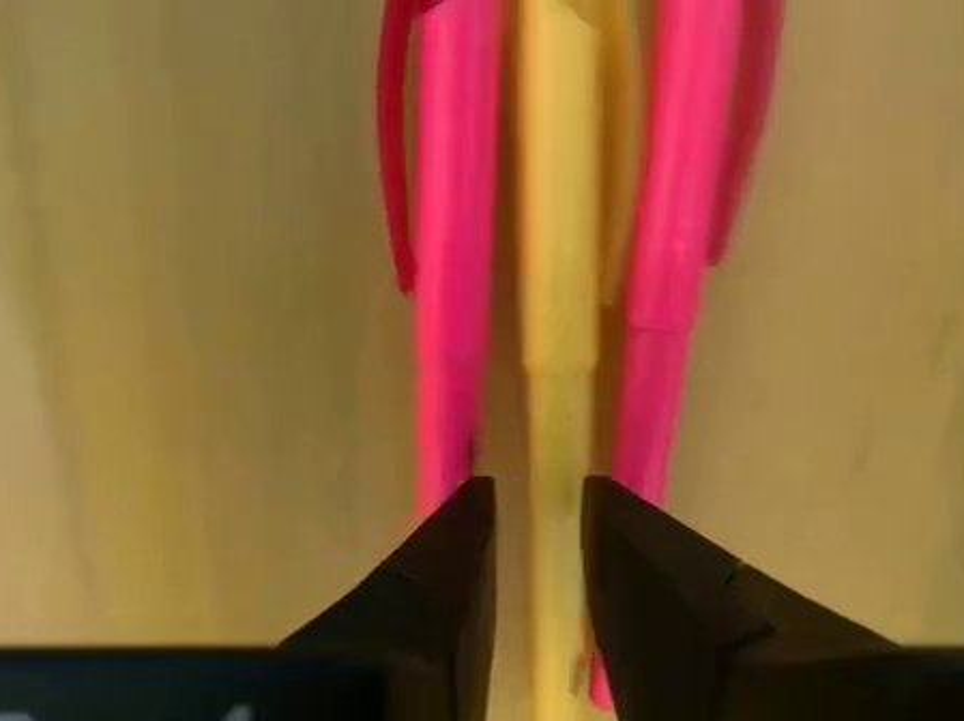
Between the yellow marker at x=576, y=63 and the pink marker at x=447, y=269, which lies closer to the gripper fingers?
pink marker
